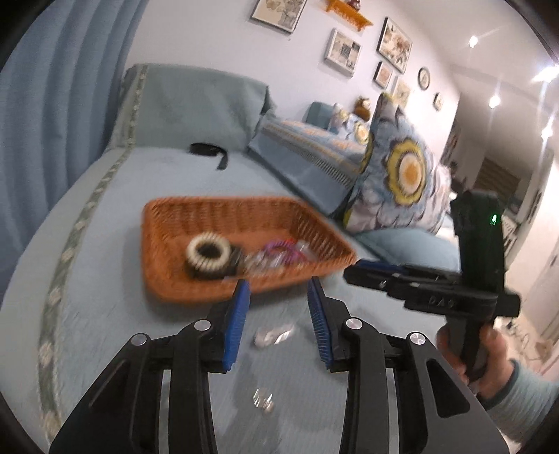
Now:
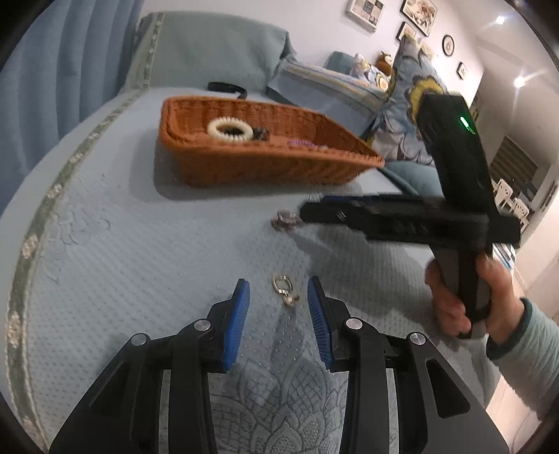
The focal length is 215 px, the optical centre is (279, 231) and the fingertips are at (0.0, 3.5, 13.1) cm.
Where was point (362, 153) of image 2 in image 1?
[336, 251]
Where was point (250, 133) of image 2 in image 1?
[228, 255]
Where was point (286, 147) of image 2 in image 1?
[260, 273]
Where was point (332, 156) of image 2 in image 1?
[303, 276]
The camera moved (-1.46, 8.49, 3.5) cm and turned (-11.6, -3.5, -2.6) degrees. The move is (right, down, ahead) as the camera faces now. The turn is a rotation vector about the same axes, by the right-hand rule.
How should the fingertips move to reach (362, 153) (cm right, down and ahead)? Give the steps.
Match in image 1: (336, 251)
Lens distortion: too large to triangulate
Depth ~ 30.4 cm
Right of the camera ~ 13.0 cm
Down from the camera ~ -12.1 cm
Offset = (right, down, depth) - fingertips = (13.0, -12.1, 30.4) - (0.0, 3.5, 13.1) = (13.0, -15.6, 17.3) cm
Between the fingers? no
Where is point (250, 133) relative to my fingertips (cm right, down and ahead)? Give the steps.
Match in image 1: (228, 255)
Lens distortion: too large to triangulate
Depth ~ 22.3 cm
Right of the camera ~ -3.2 cm
Down from the camera ~ -10.9 cm
Offset = (right, down, depth) - fingertips = (-3.2, -10.9, 22.3) - (0.0, 3.5, 13.1) = (-3.2, -14.4, 9.2) cm
Between the fingers? no
